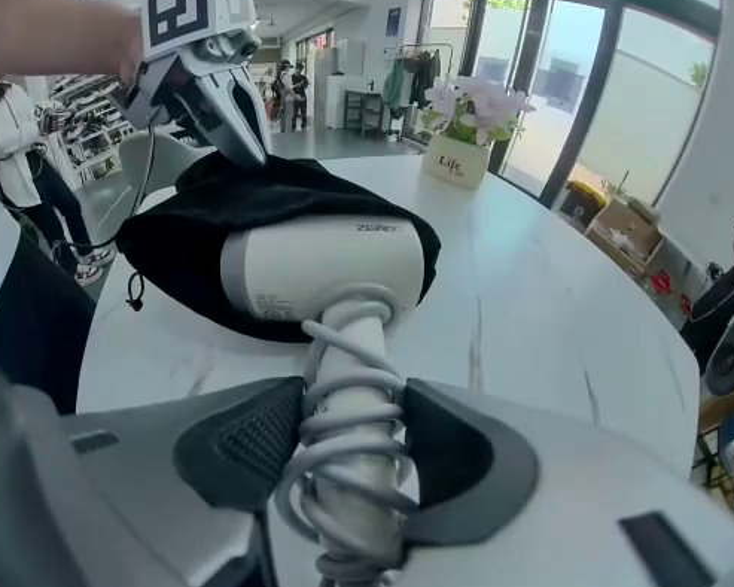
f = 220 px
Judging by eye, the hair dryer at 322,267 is 0.12 metres from the camera.
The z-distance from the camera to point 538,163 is 1.89 metres.
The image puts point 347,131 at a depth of 3.44 metres.
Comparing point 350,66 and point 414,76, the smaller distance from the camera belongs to point 414,76.
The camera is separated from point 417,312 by 0.18 metres.
